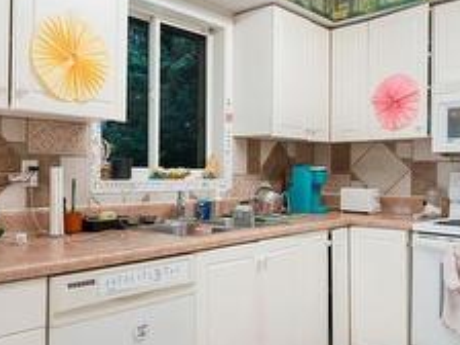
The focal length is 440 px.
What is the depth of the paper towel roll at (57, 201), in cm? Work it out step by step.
Edge pixels: (56, 165), (56, 236)
Actual size ≈ 31.4 cm
Size in the image = 236 - 165 = 71 px
Distance = focal length × actual size / size in the image = 440 × 31.4 / 71 = 194.6 cm
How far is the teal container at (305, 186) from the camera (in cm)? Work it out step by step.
Edge pixels: (307, 164), (307, 214)
Actual size ≈ 35.0 cm
Size in the image = 214 - 164 = 50 px
Distance = focal length × actual size / size in the image = 440 × 35.0 / 50 = 308.0 cm
